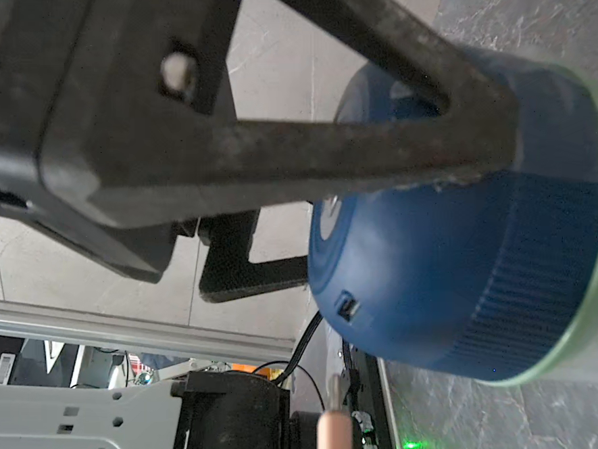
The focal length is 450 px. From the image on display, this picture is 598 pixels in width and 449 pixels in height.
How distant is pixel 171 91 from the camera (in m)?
0.080

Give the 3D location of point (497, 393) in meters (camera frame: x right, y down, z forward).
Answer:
(0.098, 0.078, 0.211)

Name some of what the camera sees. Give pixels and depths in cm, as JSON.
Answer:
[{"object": "blue grinder", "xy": [477, 259], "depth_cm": 9.2}, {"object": "pink plug", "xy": [335, 440], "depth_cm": 8.7}, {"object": "small port", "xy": [349, 306], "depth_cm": 10.7}]

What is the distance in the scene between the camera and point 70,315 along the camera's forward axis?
68.3 centimetres

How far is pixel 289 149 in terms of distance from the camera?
0.271 feet

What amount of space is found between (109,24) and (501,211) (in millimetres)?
79

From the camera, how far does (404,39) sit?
0.297ft

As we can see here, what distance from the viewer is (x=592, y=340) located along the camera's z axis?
0.324 ft

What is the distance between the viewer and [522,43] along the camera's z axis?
0.243 metres

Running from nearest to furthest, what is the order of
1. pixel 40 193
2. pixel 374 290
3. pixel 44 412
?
1. pixel 40 193
2. pixel 374 290
3. pixel 44 412

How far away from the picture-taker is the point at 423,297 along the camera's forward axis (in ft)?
0.316

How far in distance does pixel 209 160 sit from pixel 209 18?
0.081ft

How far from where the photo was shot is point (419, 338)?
0.101 m

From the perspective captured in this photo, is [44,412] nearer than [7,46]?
No

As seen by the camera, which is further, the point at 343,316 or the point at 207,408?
the point at 207,408

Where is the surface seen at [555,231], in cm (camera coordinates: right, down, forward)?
(5.5, 0.2, 9.1)

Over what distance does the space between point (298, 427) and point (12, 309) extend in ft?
1.724

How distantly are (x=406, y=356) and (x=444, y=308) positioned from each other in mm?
19
